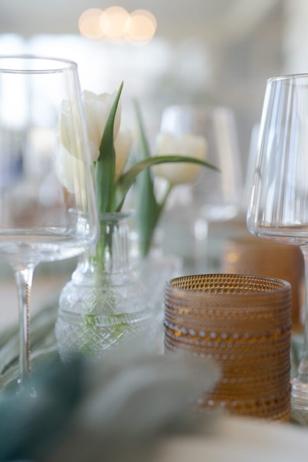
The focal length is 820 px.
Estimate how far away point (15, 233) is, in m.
0.55
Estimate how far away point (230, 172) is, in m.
0.95
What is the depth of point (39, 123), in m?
0.57
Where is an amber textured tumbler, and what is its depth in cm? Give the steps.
Pixel: (236, 338)
Endpoints: (196, 275), (287, 418)
Size in the image = √((287 − 196)² + (418 − 275)²) = 169 px
True size ≈ 10.3 cm
Distance from the camera = focal length × true size / size in the image = 820 × 10.3 / 169 = 50.0 cm
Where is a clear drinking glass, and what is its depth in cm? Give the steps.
Pixel: (209, 182)
Endpoints: (203, 271), (206, 106)
Size in the image = √((206 − 203)² + (271 − 106)²) = 165 px
True size ≈ 19.1 cm
Distance from the camera = focal length × true size / size in the image = 820 × 19.1 / 165 = 94.9 cm
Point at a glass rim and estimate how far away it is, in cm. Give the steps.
Pixel: (224, 295)
Endpoints: (165, 288), (290, 288)
Size in the image = 290 − 165 = 125 px
True size ≈ 7.7 cm
Distance from the camera = focal length × true size / size in the image = 820 × 7.7 / 125 = 50.5 cm
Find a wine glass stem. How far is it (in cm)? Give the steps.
Pixel: (24, 318)
Endpoints: (23, 265), (24, 380)
Size in the image = √((24 − 23)² + (380 − 265)²) = 115 px
True size ≈ 7.7 cm
Distance from the camera = focal length × true size / size in the image = 820 × 7.7 / 115 = 54.9 cm
